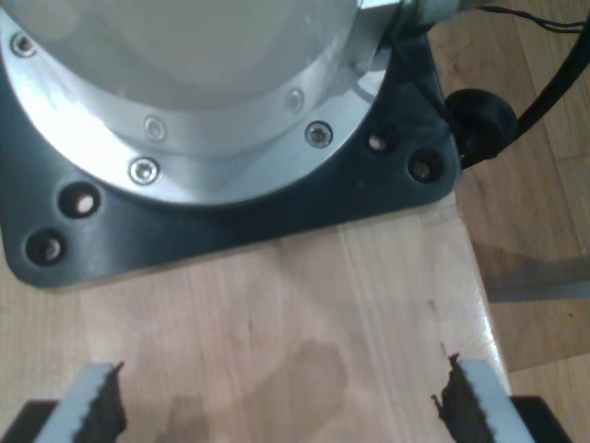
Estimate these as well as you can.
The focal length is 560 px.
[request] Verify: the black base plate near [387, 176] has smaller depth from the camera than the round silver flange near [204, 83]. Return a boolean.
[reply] false
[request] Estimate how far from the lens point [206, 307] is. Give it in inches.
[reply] The camera is 7.2 in from point [206, 307].
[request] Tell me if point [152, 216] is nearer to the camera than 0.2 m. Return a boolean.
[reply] true
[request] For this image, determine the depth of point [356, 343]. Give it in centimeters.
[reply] 18.7 cm.
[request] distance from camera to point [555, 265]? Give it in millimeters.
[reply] Close to 1023 mm.
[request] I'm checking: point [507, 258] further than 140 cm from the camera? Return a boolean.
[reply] false
